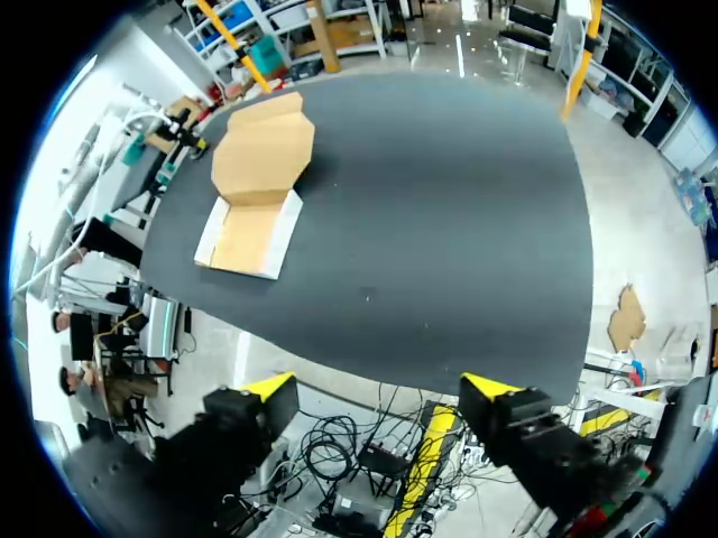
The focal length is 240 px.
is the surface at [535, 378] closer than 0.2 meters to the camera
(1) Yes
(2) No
2
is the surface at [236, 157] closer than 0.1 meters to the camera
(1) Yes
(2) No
2
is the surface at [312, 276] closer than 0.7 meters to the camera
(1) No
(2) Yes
2
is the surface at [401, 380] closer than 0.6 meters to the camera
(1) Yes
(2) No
1
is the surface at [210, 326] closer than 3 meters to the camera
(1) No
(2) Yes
2
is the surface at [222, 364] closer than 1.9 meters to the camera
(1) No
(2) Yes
2
